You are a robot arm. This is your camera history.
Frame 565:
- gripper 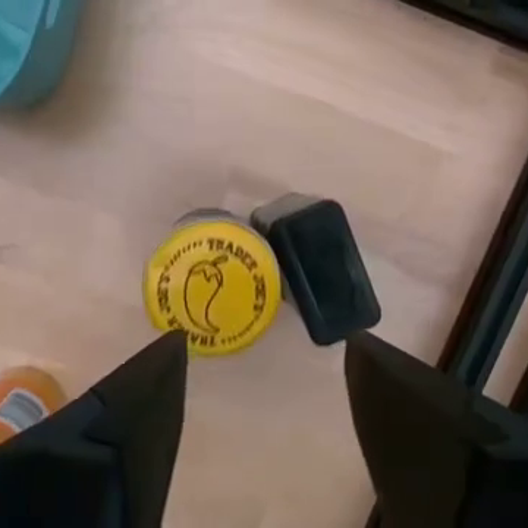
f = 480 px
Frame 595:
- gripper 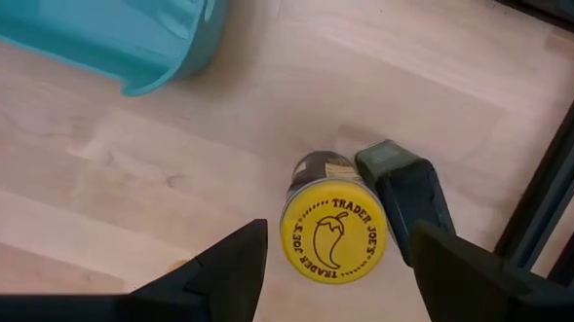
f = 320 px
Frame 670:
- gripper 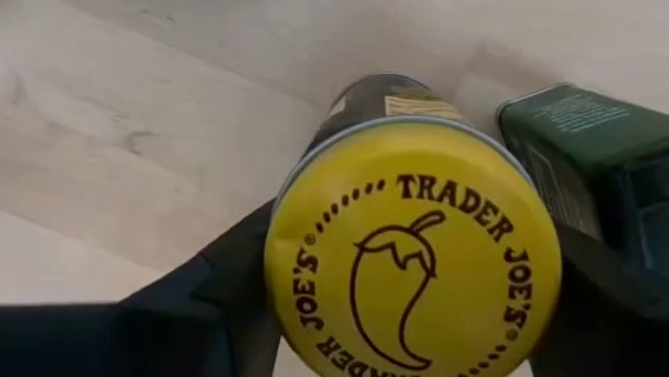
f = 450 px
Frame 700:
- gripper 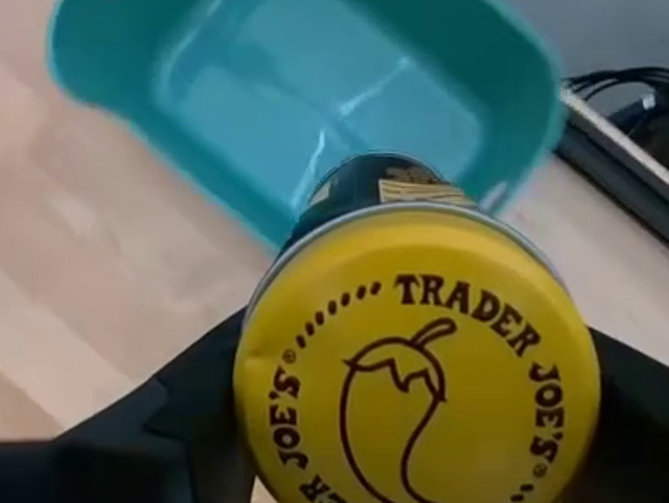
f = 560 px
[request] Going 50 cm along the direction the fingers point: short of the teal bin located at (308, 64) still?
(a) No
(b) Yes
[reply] (a) No
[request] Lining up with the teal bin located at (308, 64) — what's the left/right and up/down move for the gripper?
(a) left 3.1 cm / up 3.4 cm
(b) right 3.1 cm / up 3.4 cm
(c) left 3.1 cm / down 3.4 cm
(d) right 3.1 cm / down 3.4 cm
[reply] (a) left 3.1 cm / up 3.4 cm
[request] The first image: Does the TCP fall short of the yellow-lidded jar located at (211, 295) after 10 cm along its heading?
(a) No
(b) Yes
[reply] (a) No
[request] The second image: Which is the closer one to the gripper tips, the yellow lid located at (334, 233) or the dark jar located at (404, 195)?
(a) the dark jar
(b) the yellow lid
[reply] (b) the yellow lid
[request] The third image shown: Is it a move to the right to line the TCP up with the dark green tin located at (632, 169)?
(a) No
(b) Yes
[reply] (b) Yes
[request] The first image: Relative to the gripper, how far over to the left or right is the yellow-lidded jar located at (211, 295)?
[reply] left 1.4 cm
